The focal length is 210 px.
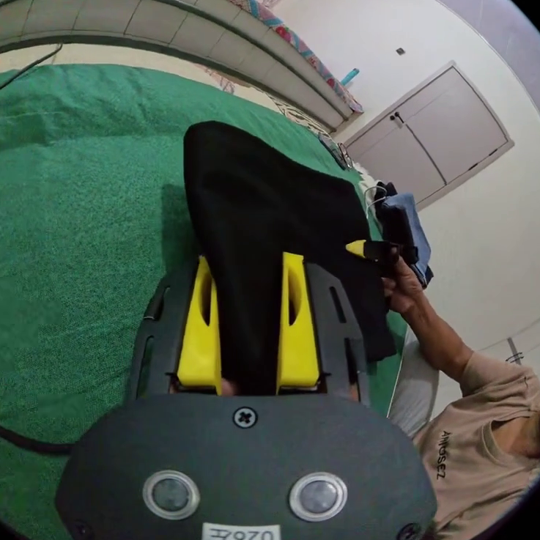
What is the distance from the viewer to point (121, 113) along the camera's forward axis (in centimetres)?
18.8

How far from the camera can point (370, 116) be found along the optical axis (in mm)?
2110

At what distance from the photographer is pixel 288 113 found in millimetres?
742

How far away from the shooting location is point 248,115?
41.4 centimetres

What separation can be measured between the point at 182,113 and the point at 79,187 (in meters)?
0.233

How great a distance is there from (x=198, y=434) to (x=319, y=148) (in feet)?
2.850

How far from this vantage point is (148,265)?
0.526ft

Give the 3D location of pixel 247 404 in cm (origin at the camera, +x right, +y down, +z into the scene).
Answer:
(-0.6, 3.8, 5.1)

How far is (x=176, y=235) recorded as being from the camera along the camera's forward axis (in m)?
0.191

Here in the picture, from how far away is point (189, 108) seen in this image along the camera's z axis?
11.03 inches

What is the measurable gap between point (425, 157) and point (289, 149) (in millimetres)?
2624

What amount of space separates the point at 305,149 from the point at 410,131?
2514mm

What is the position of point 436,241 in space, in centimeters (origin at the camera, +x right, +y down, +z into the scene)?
(222.2, -34.2, 223.1)

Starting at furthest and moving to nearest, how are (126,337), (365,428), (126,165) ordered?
1. (126,165)
2. (126,337)
3. (365,428)

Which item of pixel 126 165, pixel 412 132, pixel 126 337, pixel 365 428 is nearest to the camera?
pixel 365 428

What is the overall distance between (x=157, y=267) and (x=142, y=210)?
0.209 feet

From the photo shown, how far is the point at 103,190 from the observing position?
0.501 feet

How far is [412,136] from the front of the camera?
1.918 meters

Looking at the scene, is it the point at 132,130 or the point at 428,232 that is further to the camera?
the point at 428,232

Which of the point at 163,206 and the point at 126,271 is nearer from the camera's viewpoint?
the point at 126,271

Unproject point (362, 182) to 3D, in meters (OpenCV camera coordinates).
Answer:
(0.449, -0.408, 0.883)

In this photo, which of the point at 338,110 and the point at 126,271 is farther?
the point at 338,110

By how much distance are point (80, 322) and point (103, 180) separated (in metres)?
0.145
